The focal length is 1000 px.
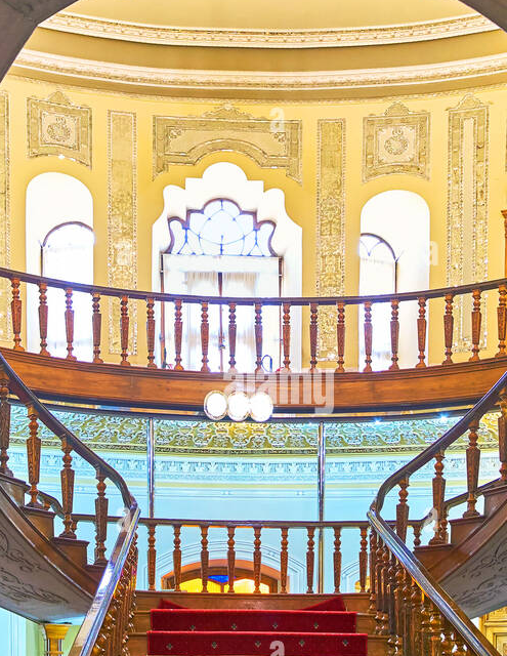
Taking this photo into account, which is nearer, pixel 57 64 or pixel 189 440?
pixel 189 440

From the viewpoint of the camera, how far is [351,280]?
11074 millimetres

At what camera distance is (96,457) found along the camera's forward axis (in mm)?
6373

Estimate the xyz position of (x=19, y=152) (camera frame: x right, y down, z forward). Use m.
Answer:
(-2.49, -1.85, 10.97)

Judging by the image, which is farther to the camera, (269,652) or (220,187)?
(220,187)

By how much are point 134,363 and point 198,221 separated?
71.8 inches

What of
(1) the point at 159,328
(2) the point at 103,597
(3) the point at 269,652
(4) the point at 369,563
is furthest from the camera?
(1) the point at 159,328

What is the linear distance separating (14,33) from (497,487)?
3700 millimetres

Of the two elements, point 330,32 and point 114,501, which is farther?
point 330,32

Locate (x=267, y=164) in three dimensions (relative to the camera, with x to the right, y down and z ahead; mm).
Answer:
(165, -1808, 11411)

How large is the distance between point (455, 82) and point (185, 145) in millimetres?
3039

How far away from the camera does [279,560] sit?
943 cm

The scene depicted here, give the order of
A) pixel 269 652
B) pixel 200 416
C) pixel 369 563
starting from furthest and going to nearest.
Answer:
pixel 200 416 > pixel 369 563 > pixel 269 652

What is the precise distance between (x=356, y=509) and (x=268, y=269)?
3414 mm

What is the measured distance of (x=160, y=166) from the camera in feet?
37.3

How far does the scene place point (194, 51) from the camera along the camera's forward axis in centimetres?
1151

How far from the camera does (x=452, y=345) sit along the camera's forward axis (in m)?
8.73

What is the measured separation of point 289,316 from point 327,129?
326cm

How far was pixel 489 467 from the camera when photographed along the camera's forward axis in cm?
833

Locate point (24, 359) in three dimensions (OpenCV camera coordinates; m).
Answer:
(-1.87, 0.26, 8.18)

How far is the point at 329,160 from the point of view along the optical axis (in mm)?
11367

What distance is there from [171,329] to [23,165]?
2342mm

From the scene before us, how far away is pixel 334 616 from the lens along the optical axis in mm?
5657
